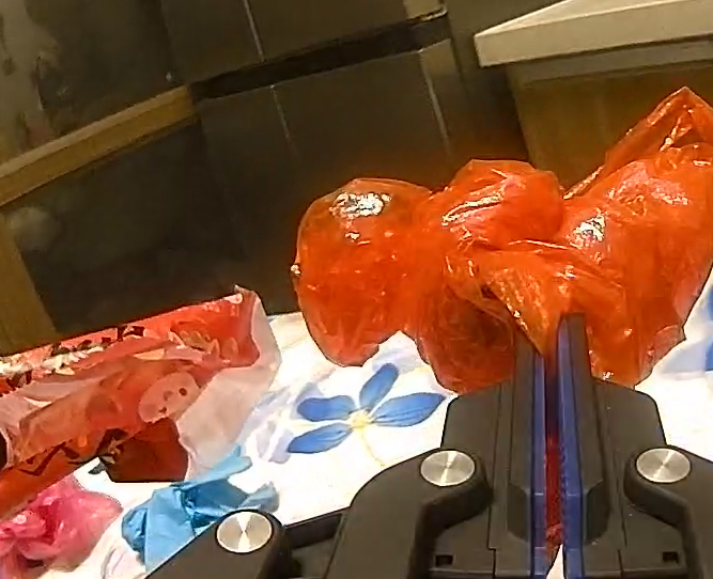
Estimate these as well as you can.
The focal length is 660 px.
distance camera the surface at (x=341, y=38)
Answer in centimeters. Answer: About 93.9 centimeters.
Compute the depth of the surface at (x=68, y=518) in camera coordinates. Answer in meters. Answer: 0.376 meters or so.
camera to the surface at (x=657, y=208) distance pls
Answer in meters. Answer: Its depth is about 0.139 meters.
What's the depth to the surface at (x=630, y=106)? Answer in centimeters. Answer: Maybe 80.4 centimeters.
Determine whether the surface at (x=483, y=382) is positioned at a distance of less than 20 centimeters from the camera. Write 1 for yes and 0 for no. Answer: 1
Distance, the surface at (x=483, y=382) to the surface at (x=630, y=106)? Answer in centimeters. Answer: Roughly 79.0 centimeters in a straight line.
